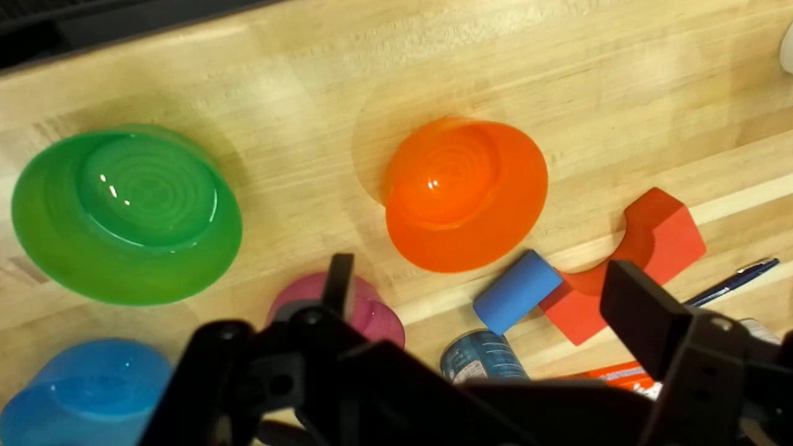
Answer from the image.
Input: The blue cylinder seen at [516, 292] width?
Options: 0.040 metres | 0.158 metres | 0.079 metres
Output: 0.040 metres
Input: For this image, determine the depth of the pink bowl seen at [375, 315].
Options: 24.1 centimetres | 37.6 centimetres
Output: 37.6 centimetres
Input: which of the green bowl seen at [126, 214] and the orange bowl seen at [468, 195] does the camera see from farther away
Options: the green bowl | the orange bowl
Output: the orange bowl
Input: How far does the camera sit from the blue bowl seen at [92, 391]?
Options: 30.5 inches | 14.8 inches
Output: 14.8 inches
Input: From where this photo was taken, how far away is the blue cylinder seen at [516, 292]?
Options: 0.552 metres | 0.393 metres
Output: 0.393 metres
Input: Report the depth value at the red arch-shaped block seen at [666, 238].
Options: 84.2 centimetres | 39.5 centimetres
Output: 39.5 centimetres
